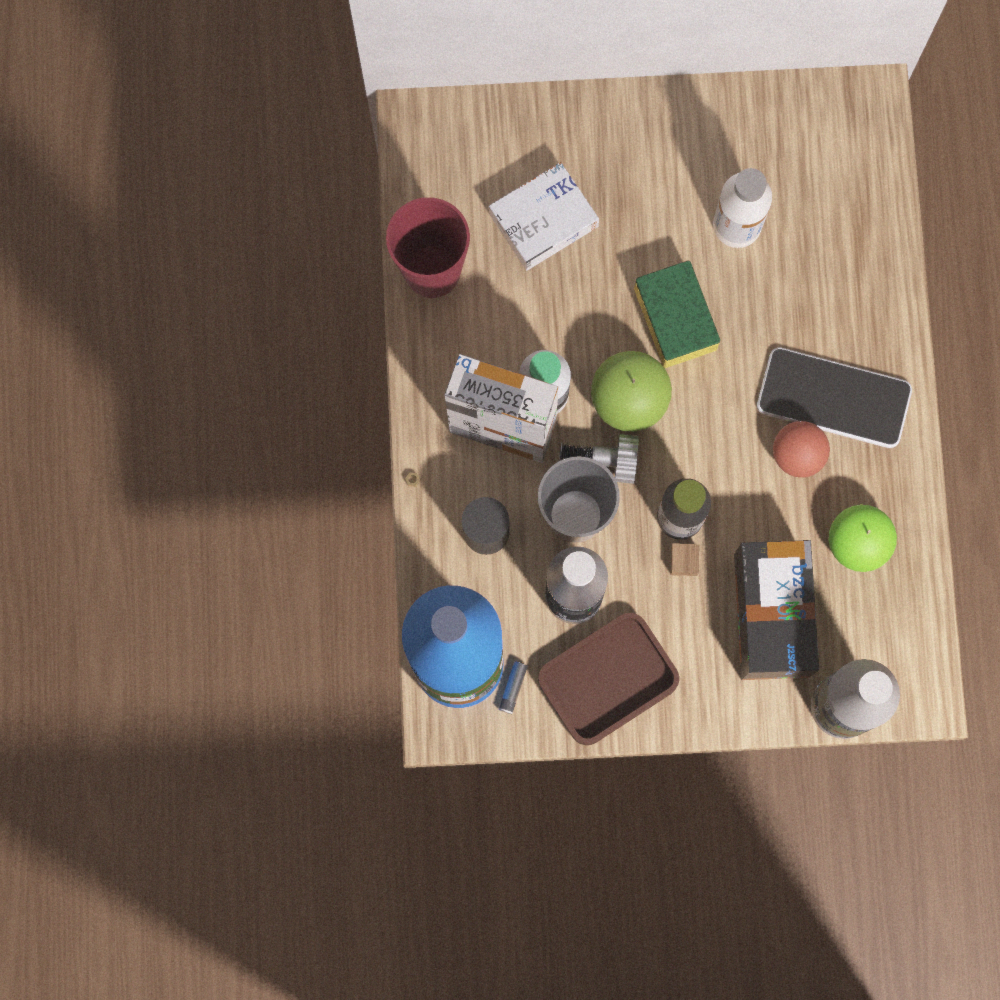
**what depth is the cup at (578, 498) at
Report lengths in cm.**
~211 centimeters

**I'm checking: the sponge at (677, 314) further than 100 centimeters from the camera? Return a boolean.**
true

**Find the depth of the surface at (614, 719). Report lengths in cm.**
~207 centimeters

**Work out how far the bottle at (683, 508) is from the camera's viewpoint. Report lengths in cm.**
~200 centimeters

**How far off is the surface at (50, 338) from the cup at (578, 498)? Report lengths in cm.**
~97 centimeters

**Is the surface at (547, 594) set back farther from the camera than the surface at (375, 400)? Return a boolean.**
false

